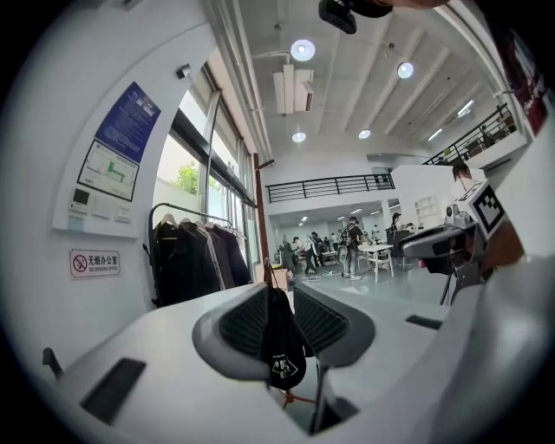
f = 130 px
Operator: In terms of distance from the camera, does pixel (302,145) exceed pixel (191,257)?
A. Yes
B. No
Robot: A
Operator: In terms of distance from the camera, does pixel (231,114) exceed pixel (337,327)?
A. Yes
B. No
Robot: A
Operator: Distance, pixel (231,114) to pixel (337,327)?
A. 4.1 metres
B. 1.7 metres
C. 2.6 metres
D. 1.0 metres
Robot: A
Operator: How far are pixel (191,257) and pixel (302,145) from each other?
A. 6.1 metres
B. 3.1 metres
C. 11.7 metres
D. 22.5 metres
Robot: A
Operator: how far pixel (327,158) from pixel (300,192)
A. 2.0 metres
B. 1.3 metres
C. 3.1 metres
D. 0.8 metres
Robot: A
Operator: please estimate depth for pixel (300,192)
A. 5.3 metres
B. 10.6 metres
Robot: A
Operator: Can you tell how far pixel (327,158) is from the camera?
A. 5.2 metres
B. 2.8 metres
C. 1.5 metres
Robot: A
